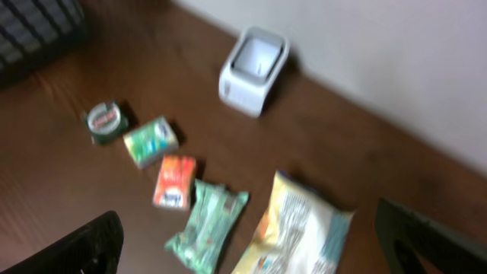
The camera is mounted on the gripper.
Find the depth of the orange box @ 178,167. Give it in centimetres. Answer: 37.2 cm.
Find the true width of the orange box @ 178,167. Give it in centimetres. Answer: 5.3 cm.
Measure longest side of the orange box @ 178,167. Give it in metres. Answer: 0.075 m.
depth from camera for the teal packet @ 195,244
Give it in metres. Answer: 0.325 m.
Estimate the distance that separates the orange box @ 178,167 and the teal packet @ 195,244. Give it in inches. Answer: 4.4 in.
